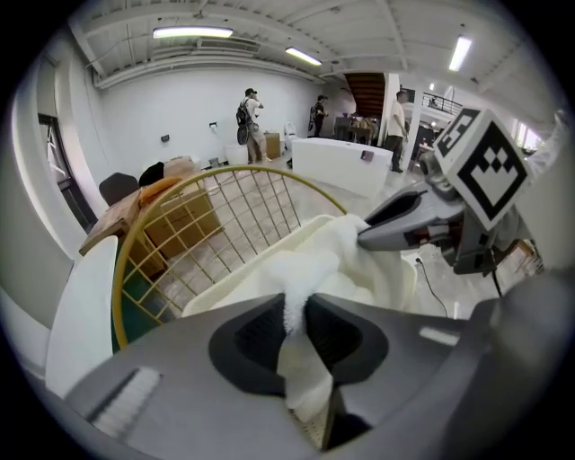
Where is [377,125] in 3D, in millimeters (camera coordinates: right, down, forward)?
(2819, -3363, 3344)

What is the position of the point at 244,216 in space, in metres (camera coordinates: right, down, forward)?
(-0.498, -0.119, 1.373)

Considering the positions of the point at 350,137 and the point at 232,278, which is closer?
the point at 232,278

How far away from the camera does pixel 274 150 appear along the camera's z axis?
326.4cm

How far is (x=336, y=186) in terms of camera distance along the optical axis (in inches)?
73.80

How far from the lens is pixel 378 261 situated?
6.04 inches

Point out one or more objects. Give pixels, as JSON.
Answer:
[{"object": "cloth", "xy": [302, 323]}]

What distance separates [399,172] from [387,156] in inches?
78.16

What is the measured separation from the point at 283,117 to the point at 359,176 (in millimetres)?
3753

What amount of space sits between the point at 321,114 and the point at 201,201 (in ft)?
16.169

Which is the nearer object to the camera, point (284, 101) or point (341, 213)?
point (341, 213)

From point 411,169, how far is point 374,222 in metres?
4.383

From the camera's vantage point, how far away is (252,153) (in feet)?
9.679

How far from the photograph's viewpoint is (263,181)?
2121mm

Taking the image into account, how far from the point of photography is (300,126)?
427.0 centimetres

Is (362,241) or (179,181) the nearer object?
(362,241)

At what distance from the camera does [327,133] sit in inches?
181.22

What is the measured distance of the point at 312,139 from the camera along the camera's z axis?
6.592 feet
